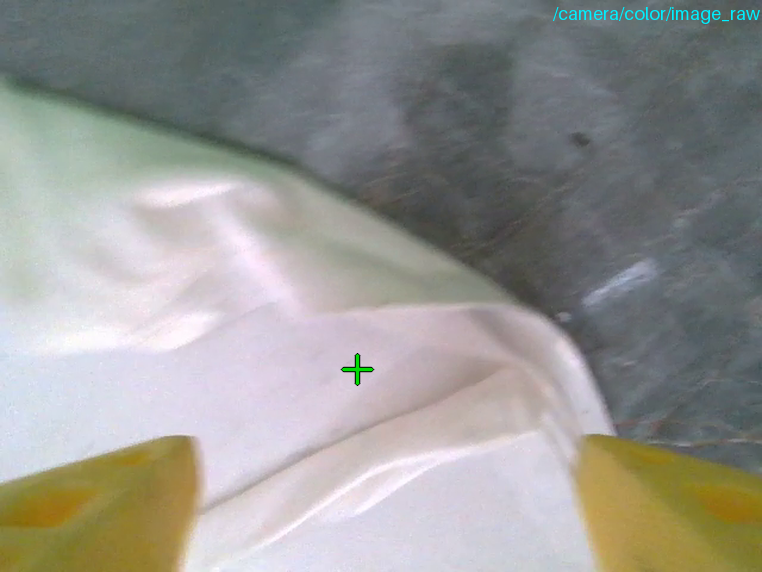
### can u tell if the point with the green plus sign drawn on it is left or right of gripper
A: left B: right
A

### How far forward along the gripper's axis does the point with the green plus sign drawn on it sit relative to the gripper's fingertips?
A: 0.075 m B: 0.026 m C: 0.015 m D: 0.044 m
A

